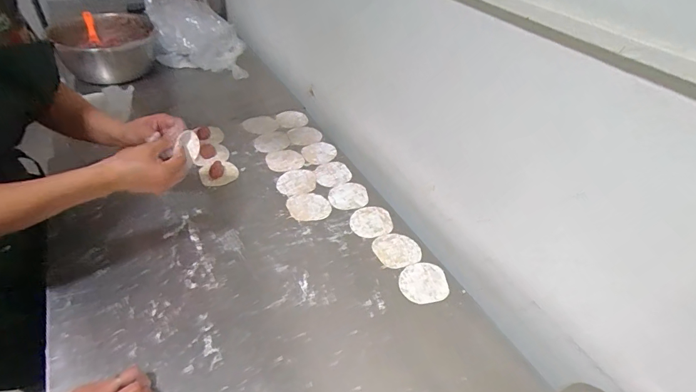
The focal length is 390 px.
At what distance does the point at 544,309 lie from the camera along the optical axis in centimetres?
61.0

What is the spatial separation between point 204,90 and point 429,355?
1035mm

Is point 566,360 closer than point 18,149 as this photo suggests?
Yes

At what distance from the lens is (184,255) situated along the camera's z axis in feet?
2.257

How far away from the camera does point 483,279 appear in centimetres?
68.3

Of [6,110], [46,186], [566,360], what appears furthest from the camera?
[6,110]

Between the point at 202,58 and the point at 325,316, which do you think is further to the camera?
the point at 202,58

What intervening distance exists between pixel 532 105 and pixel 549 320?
346 mm

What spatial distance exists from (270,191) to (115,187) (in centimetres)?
30.9

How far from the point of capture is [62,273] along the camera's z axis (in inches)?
25.83

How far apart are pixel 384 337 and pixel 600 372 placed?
0.300m

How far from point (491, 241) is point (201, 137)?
2.268 feet

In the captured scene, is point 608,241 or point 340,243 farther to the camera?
point 340,243

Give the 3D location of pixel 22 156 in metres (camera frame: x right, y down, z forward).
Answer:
(-0.610, -0.075, 0.738)

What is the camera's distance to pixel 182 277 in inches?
25.74

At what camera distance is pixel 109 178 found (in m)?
0.556

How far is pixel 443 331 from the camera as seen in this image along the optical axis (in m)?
0.606

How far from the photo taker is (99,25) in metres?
1.168

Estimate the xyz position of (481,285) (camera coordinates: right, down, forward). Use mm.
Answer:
(232, 155, 683)

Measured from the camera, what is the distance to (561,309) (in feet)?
1.931

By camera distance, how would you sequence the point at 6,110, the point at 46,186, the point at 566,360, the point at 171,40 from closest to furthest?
the point at 46,186, the point at 566,360, the point at 6,110, the point at 171,40

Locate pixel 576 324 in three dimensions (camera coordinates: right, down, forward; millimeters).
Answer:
(331, 186, 571)

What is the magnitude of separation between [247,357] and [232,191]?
1.225 feet
